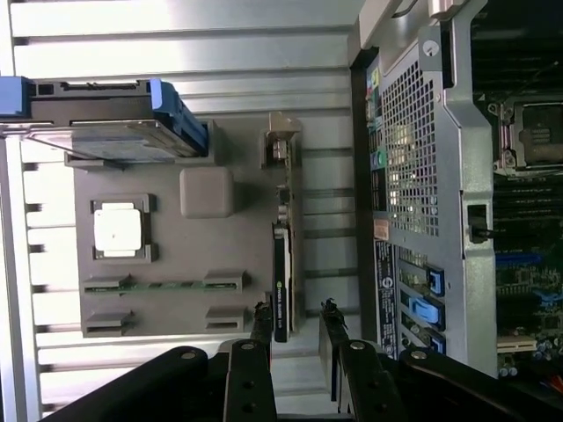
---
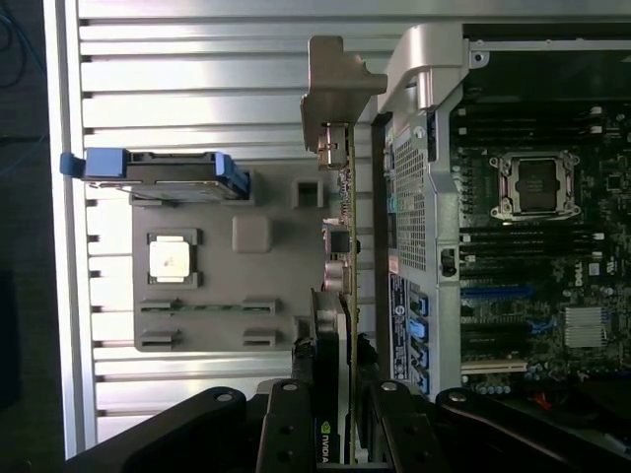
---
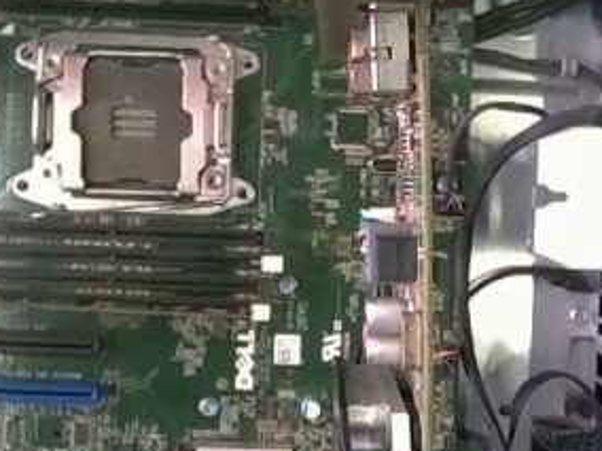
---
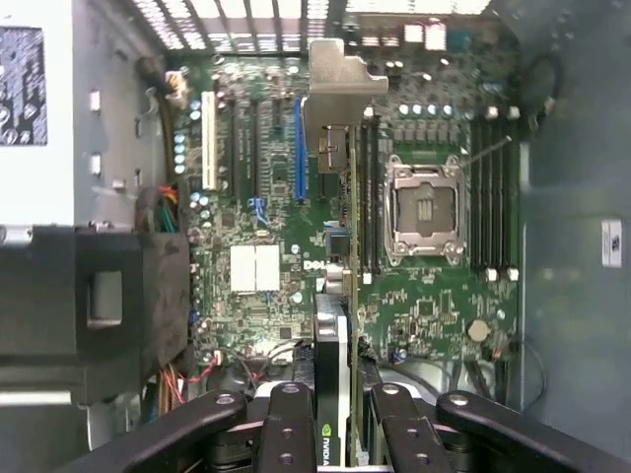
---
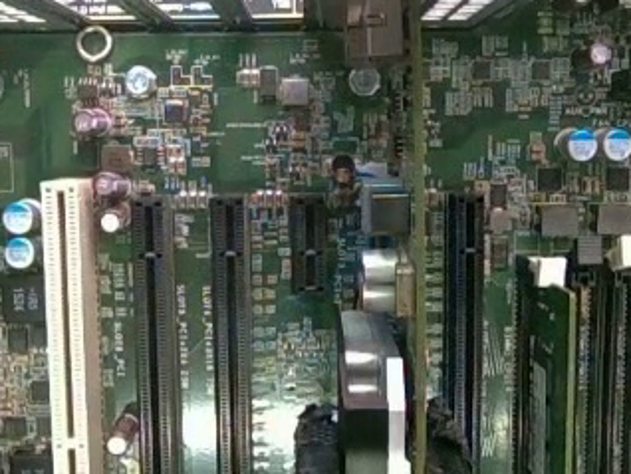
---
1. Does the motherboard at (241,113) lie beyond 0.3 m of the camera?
no
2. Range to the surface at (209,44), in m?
0.202 m
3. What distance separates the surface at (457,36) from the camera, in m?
0.202 m
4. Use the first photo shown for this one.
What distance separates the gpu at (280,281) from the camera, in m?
0.262 m
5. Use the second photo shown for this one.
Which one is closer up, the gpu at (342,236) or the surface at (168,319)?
the gpu at (342,236)
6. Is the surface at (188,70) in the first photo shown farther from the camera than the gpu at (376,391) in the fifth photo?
yes
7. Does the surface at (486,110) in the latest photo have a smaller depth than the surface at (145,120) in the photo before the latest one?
yes
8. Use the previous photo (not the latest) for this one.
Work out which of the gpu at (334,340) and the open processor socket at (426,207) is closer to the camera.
the gpu
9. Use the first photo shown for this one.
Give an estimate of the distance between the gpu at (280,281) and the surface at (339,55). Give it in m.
0.227 m
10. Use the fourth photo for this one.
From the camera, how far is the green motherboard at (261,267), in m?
0.353 m
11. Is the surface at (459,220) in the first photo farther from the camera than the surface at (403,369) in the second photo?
no
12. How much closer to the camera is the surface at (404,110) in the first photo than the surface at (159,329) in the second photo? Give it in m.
0.189 m
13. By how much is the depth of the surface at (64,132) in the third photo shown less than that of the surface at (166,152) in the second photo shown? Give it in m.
0.077 m
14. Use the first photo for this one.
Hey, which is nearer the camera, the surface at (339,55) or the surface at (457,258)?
the surface at (457,258)
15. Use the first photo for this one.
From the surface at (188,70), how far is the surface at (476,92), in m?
0.275 m
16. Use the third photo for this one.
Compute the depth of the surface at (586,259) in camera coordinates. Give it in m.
0.279 m
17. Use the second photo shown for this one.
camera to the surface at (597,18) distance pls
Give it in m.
0.436 m
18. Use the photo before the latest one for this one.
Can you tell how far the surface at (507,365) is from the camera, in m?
0.378 m
